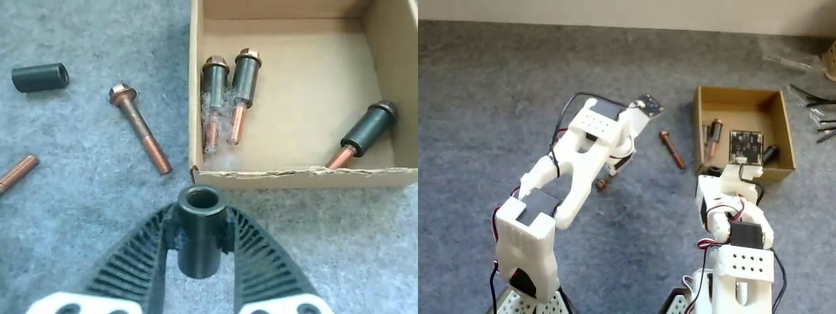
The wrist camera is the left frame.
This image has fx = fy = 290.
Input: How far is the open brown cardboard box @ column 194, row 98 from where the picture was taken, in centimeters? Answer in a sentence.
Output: The open brown cardboard box @ column 194, row 98 lies at roughly 17.1 cm from the camera.
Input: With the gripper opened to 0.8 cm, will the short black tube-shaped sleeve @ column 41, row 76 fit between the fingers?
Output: no
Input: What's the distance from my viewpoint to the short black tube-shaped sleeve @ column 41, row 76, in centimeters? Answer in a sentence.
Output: The camera is separated from the short black tube-shaped sleeve @ column 41, row 76 by 21.8 cm.
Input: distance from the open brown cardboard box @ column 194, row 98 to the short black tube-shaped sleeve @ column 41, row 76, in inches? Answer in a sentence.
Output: The open brown cardboard box @ column 194, row 98 and the short black tube-shaped sleeve @ column 41, row 76 are 5.0 in apart.
